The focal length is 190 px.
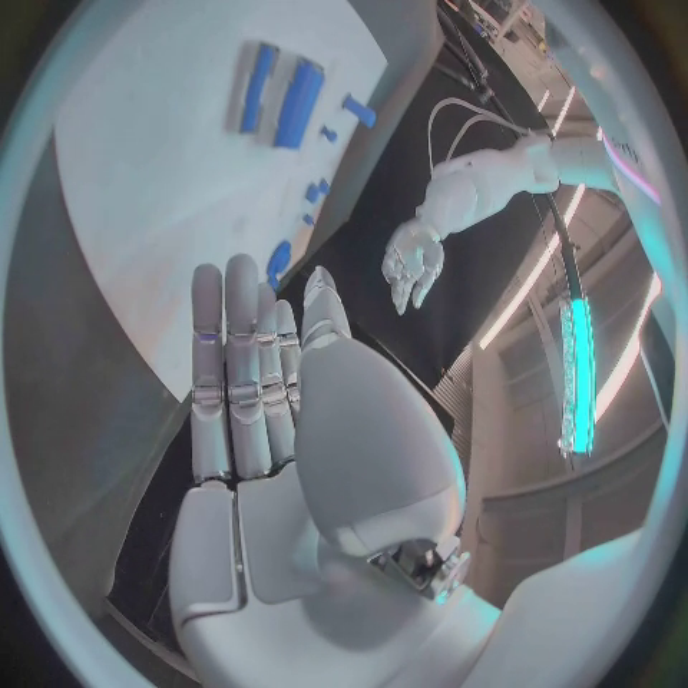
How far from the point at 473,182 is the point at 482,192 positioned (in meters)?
0.024

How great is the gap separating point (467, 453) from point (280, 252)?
1786mm

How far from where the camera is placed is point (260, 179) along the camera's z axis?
15.8 centimetres

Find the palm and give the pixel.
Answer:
[277, 532]

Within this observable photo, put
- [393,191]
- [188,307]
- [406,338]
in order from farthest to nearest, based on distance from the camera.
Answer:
[406,338]
[393,191]
[188,307]

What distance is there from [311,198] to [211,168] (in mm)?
185

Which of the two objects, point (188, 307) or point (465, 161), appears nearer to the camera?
point (188, 307)

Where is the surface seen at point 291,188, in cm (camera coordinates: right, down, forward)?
(-6.0, -16.6, 22.3)

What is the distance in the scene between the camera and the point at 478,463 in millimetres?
1345

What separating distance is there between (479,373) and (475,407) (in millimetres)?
382

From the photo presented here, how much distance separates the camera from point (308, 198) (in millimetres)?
262

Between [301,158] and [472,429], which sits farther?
[472,429]

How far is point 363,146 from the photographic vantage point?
1.205ft

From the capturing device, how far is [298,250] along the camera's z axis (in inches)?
17.23

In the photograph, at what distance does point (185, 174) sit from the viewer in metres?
0.083

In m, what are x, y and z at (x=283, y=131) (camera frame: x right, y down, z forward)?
(-0.042, -0.133, 0.113)

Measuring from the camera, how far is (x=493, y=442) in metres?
1.535

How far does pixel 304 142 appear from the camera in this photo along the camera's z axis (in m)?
0.176
